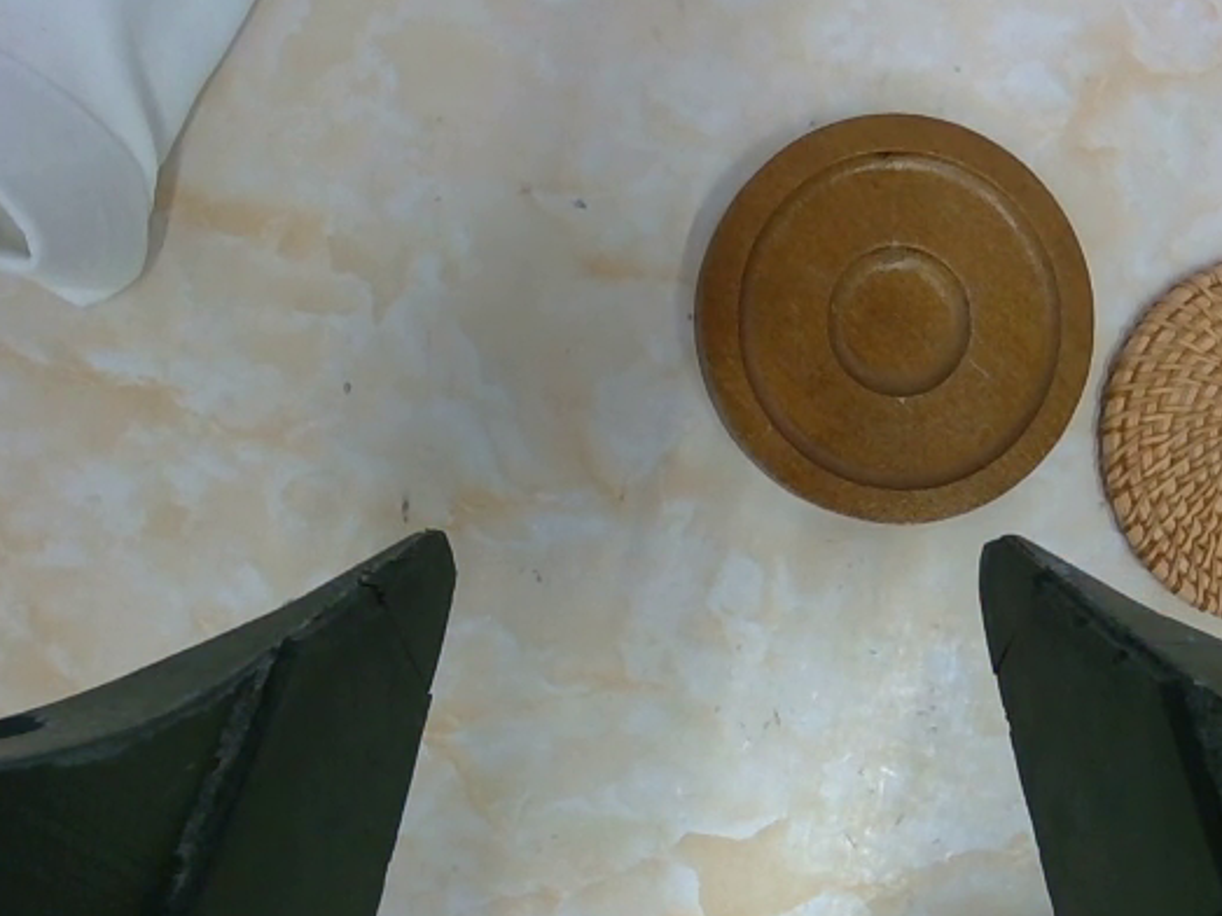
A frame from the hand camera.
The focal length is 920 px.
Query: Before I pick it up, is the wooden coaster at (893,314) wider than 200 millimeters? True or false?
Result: False.
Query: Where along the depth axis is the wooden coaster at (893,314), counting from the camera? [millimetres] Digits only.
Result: 247
